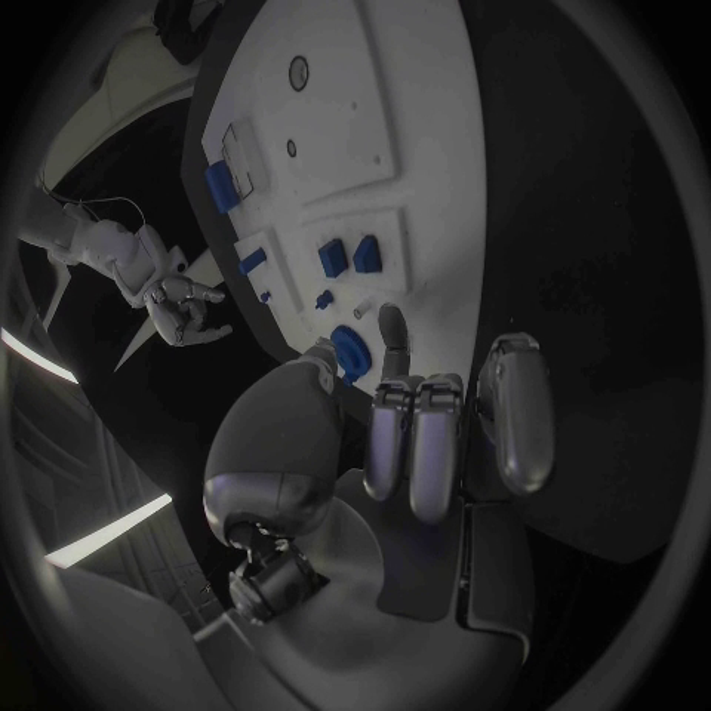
pixel (411, 159) distance from lens	9.5 cm.
pixel (454, 359) to pixel (283, 178) straight line	20.8 cm.
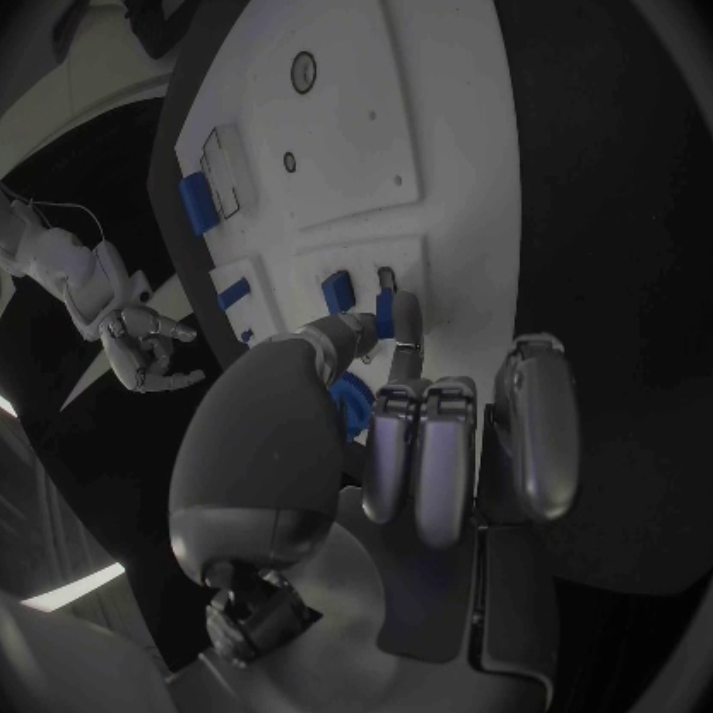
pixel (371, 214) distance from lens	13.9 cm.
pixel (317, 298) to pixel (371, 214) straight line	8.0 cm.
